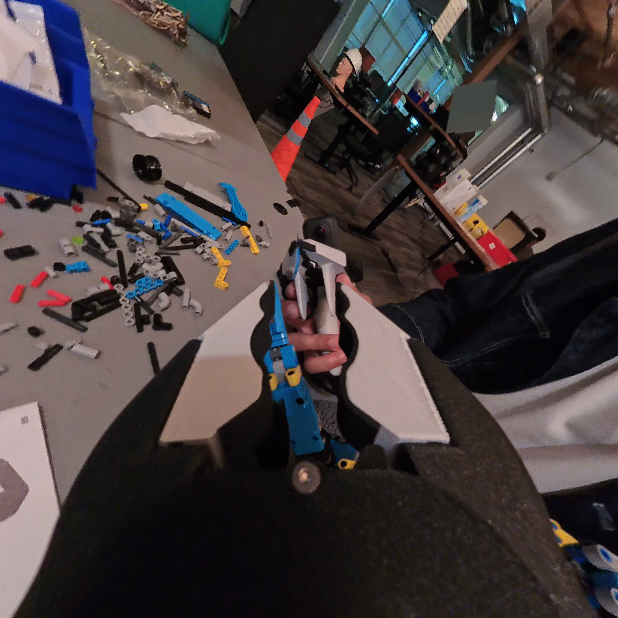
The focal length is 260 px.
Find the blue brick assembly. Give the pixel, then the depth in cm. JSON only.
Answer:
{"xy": [294, 401], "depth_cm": 17.4}

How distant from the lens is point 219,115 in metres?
0.627

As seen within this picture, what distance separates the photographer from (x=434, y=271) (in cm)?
375.3

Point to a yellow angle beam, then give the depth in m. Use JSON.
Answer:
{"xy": [220, 279], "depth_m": 0.328}

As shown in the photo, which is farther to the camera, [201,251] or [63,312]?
[201,251]

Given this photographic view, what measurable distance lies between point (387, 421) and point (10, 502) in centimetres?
22.3

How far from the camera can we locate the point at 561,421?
30.7 cm

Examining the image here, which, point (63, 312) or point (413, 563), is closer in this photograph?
point (413, 563)

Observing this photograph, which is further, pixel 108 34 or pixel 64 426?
pixel 108 34

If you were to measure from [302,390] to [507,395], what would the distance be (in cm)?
33.5

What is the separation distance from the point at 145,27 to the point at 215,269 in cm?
78.6

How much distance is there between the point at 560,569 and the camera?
0.043m

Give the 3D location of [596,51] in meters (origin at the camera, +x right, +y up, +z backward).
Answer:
(3.989, 3.565, -3.592)

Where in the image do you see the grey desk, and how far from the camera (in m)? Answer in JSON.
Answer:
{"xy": [100, 384], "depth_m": 0.205}

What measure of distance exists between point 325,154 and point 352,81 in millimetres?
816

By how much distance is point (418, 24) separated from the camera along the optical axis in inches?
184.69

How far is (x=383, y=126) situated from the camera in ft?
11.105

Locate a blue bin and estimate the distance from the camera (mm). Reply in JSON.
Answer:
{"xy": [43, 133], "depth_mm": 214}

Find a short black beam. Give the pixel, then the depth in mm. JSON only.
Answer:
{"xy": [153, 356], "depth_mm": 235}

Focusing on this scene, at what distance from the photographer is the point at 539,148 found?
479.9 cm

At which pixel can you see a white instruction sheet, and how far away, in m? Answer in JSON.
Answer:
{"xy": [23, 468], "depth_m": 0.158}

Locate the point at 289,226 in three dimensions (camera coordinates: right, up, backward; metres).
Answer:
(-0.039, 0.167, -0.526)

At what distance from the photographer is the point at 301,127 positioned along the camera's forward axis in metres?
1.744
